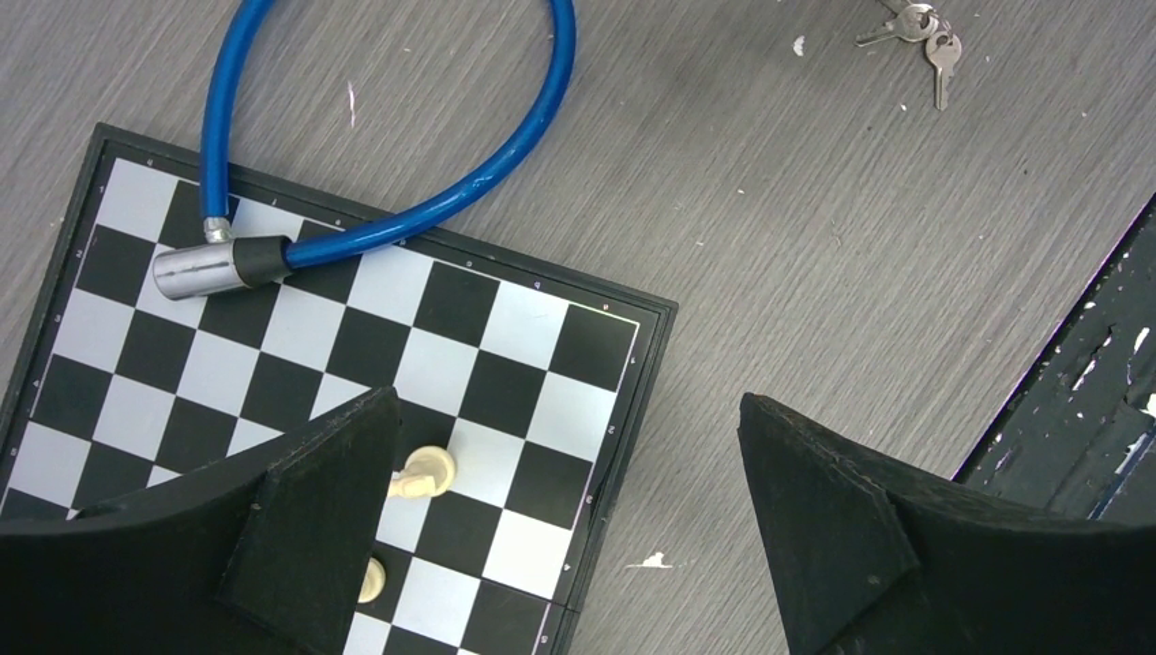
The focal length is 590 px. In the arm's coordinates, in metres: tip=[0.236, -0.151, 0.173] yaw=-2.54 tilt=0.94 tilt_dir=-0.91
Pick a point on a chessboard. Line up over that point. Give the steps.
Chessboard: at (137, 355)
Going straight down, the gripper lands at: (592, 385)
Error right in the picture ~ -0.236 m
Error up in the picture ~ 0.014 m
Picture right, in the arm's axes = (cos(yaw), sin(yaw)) = (cos(-2.54), sin(-2.54)) = (-0.824, -0.566)
Picture up, in the arm's axes = (-sin(yaw), cos(yaw)) = (0.566, -0.824)
Move = error right * picture right + error up * picture up = -0.236 * (-0.824, -0.566) + 0.014 * (0.566, -0.824) = (0.202, 0.122) m
Goal = tip + move = (0.236, -0.151) + (0.202, 0.122) = (0.438, -0.029) m
Distance to move = sqrt(0.202**2 + 0.122**2) = 0.236 m
Lined up before the move (within 0.02 m)? 0.236 >= 0.02, so no
